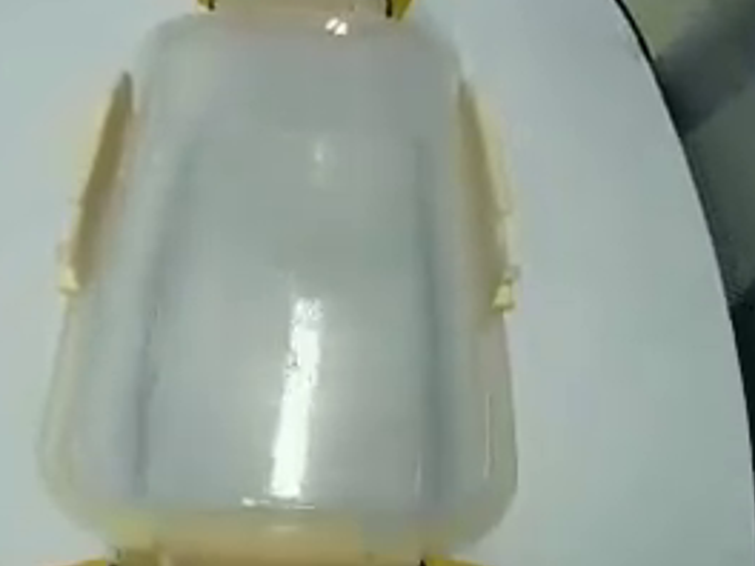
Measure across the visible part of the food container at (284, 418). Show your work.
Actual span ≈ 15.5 cm
Edge pixels: (67, 315), (501, 315)
Apparent span = 501 - 67 = 434 px
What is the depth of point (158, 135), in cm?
23.7
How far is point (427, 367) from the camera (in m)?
0.197
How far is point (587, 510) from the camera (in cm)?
18.5
